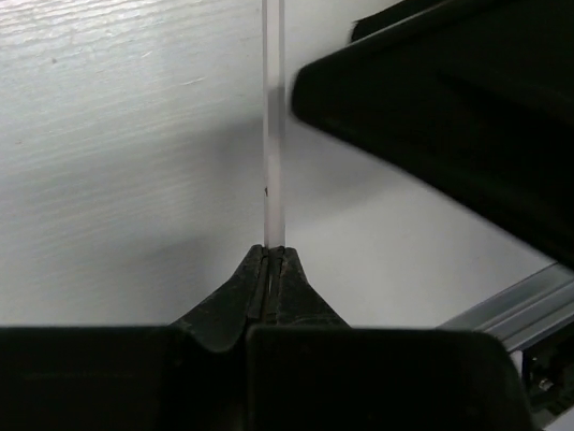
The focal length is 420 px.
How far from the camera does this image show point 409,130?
9.2 cm

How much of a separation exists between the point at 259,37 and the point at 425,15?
0.135 meters

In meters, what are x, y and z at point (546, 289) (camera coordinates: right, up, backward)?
(0.220, -0.063, -0.354)

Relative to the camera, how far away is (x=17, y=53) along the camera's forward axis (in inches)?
6.56

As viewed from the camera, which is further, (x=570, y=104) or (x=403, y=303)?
(x=403, y=303)

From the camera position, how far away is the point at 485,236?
0.306 meters

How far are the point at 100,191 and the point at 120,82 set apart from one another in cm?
5.0

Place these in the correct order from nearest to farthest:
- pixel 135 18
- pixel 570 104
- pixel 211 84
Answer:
pixel 570 104 → pixel 135 18 → pixel 211 84

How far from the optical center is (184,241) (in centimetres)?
21.7

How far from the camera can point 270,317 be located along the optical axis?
8.5 centimetres

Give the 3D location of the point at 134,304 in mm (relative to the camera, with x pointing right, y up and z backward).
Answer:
(-78, -46, -216)

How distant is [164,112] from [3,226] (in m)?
0.086

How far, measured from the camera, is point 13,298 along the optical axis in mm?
193

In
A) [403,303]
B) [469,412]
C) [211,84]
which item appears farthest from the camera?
[403,303]

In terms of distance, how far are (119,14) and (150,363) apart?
183 millimetres

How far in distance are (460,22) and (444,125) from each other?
0.020 meters

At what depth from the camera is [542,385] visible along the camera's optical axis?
382 millimetres

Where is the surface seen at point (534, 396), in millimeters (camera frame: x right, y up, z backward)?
(227, -165, -382)

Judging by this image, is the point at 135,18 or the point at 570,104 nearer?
the point at 570,104

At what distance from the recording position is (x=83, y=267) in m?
0.201

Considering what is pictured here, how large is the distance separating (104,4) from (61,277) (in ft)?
0.405

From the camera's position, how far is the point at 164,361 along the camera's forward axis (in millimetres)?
37

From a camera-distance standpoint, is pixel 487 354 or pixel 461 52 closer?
pixel 487 354
